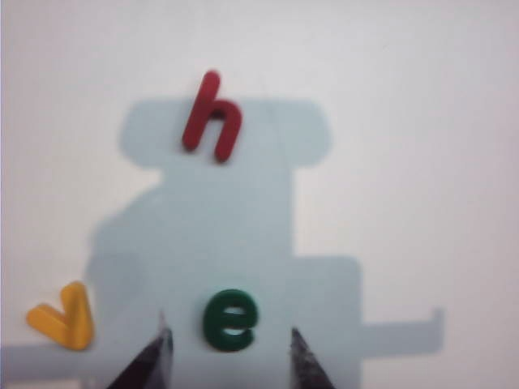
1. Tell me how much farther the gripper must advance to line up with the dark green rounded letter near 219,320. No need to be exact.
4 centimetres
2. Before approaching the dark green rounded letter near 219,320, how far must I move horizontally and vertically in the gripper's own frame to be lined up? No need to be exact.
left: 1 centimetre, down: 4 centimetres
